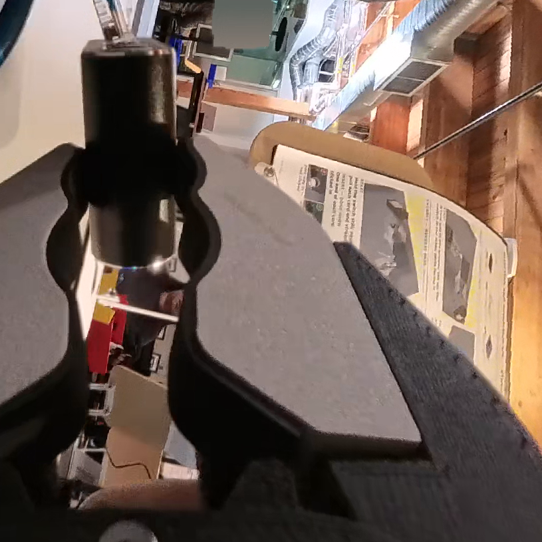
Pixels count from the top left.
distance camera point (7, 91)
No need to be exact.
The distance from the camera to point (7, 91) is 16 cm.
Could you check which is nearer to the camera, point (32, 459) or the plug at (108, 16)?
Of point (32, 459) and the plug at (108, 16), the camera is closer to point (32, 459).
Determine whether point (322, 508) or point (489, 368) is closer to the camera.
Measured from the camera, the closer of point (322, 508) and point (489, 368) is point (322, 508).
